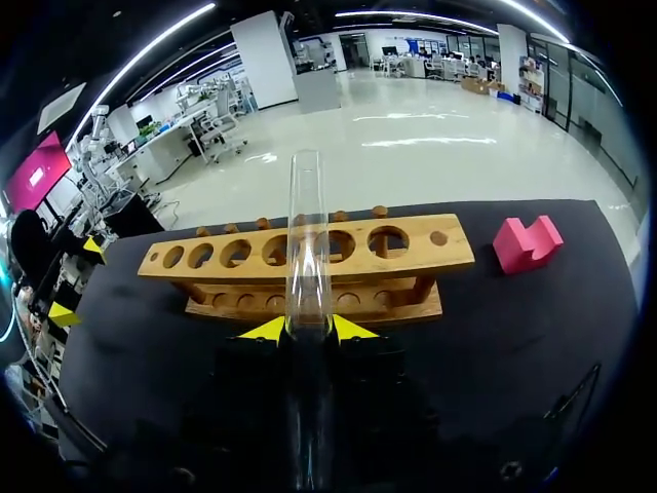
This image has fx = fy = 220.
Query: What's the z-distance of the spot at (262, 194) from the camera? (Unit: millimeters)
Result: The spot at (262, 194) sits about 1789 mm away.
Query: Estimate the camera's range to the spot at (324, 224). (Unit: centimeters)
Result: Depth: 11.6 cm.
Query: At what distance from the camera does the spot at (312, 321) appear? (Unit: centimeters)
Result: Somewhere near 10.3 cm.
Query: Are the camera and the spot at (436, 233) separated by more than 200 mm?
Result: no
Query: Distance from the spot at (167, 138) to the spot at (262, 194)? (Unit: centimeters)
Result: ~259.9 cm
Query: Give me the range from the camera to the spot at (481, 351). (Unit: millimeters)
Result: I'd say 116 mm.
